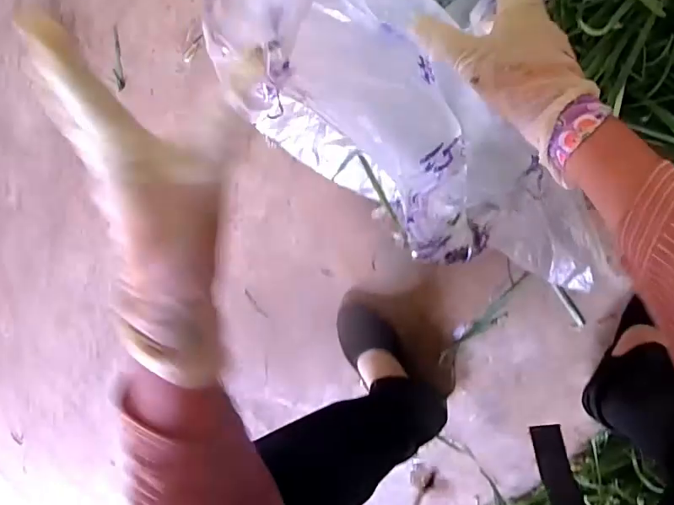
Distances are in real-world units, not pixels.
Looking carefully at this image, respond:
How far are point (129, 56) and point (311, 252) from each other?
0.422 metres

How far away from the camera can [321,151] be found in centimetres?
59.7

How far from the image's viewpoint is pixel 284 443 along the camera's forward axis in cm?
54.0

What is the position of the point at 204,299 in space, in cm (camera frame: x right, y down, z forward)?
(-6.4, 2.2, 23.9)

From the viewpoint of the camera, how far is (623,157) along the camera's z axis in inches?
9.97

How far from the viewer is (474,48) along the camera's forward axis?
0.296m

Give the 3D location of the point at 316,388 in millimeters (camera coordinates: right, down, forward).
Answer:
(-45, 227, 865)

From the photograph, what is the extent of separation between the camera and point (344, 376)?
0.831 meters

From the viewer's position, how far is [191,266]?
22.7cm

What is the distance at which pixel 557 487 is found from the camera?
35.3cm

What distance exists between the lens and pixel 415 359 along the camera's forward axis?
72.9cm

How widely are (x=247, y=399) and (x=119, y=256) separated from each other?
30.28 inches

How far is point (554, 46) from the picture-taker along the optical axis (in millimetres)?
283

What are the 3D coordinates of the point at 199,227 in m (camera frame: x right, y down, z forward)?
(-0.062, -0.010, 0.226)
